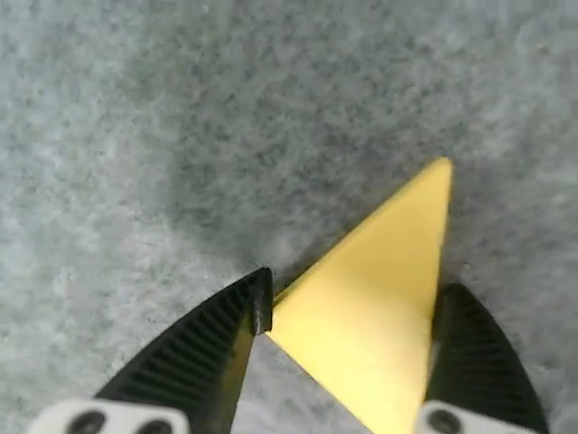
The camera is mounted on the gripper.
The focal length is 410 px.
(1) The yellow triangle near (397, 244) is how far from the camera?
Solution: 0.104m from the camera.
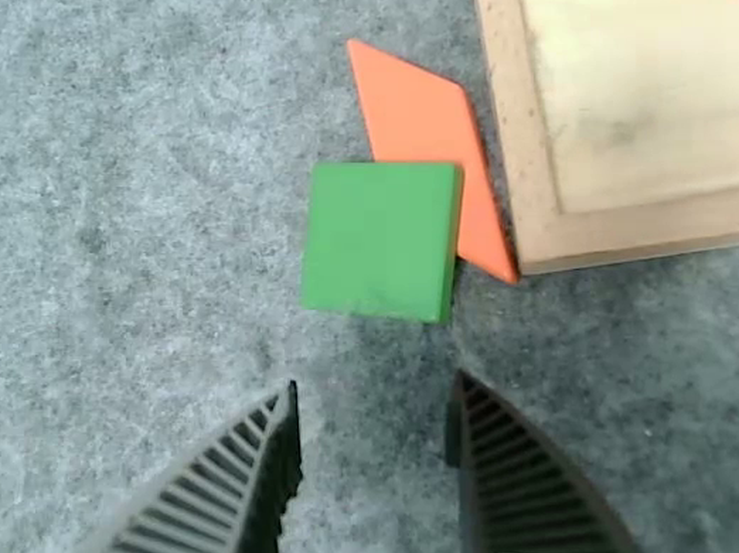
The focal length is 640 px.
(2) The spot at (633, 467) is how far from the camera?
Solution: 0.130m from the camera.
